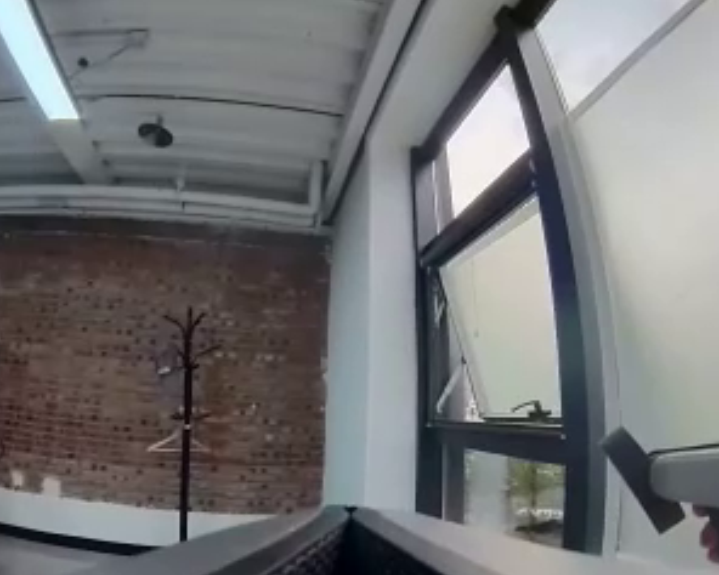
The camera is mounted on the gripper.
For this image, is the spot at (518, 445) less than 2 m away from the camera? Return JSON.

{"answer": true}

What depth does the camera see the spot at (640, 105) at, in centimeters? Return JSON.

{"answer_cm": 79.6}

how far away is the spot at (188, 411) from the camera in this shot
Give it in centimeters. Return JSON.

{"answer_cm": 206.3}

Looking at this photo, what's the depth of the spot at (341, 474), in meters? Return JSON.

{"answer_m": 1.907}

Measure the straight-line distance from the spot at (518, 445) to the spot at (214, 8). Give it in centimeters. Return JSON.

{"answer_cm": 220.9}

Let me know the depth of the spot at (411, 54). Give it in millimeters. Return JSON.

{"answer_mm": 1478}

